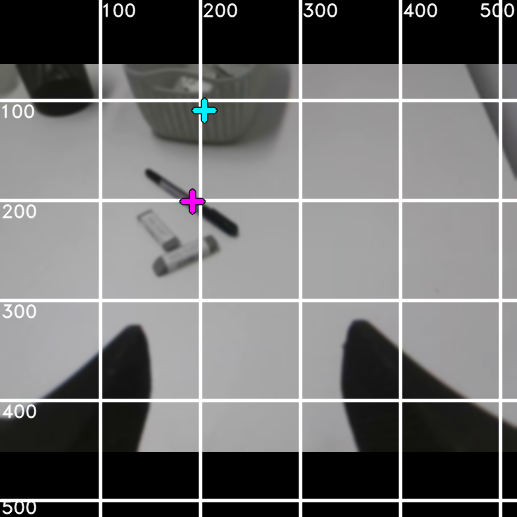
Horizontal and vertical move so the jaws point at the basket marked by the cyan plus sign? left: 4.0 centimetres and up: 2.5 centimetres
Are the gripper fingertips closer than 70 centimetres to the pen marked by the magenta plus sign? yep
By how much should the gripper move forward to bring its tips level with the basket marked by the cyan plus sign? 41.2 centimetres
